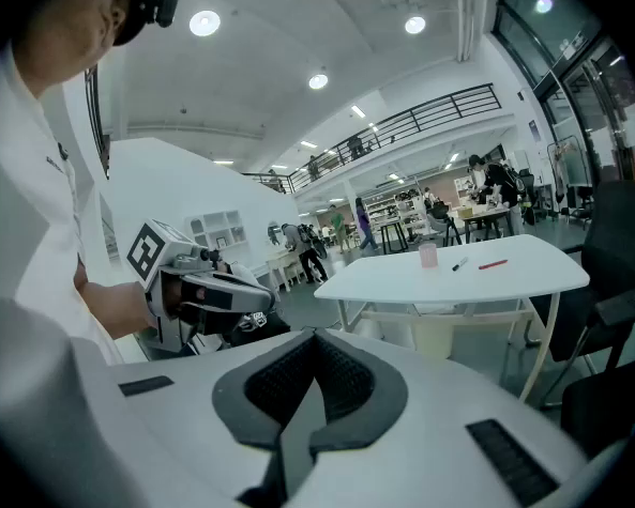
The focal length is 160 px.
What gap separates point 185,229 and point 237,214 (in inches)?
39.70

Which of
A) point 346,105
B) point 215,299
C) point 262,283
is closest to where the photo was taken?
point 215,299

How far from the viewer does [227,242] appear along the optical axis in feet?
9.230

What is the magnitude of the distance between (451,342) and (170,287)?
54.36 inches

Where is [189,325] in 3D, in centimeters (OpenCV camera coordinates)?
(-16.3, 9.3, 16.6)

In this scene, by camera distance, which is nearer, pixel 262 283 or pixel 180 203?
pixel 180 203

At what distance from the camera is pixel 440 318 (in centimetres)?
75.0

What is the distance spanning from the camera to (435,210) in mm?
3898

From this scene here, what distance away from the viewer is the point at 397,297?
0.571m

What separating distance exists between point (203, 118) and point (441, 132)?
7739 millimetres

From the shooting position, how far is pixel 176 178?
2.079 m

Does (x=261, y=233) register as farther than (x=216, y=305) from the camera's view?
Yes

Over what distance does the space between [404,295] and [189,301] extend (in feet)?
2.104

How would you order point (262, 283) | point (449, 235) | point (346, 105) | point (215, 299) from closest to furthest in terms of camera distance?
point (215, 299) < point (449, 235) < point (262, 283) < point (346, 105)

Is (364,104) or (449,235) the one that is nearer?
(449,235)

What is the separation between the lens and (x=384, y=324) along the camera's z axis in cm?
148.6

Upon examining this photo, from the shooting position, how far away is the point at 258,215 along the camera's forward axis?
343.6 cm

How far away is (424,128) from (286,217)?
466.8 cm

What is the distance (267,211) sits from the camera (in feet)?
12.159

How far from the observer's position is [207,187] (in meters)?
2.534

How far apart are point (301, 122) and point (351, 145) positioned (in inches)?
94.96

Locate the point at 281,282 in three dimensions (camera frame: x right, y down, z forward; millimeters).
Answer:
(-810, 647, 3539)

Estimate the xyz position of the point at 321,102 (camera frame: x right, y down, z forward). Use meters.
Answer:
(0.157, -5.346, 4.412)
